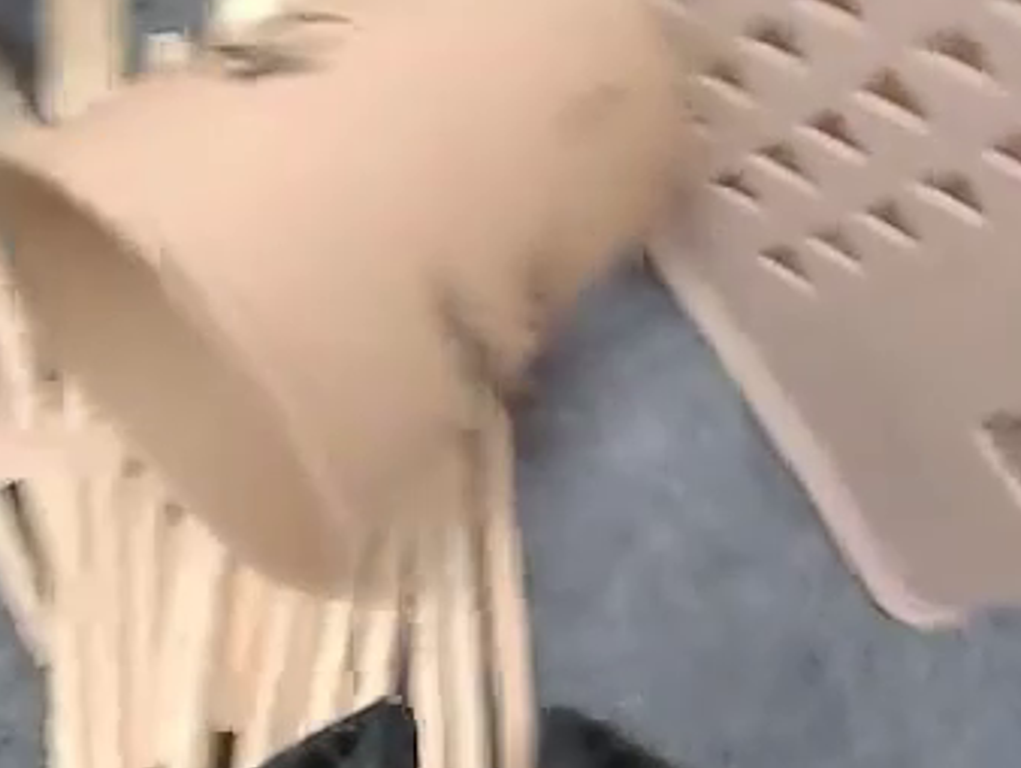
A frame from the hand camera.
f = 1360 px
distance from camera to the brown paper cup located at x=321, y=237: 15.9 centimetres
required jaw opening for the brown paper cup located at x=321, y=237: 5.6 centimetres
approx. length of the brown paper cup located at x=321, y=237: 9.8 centimetres
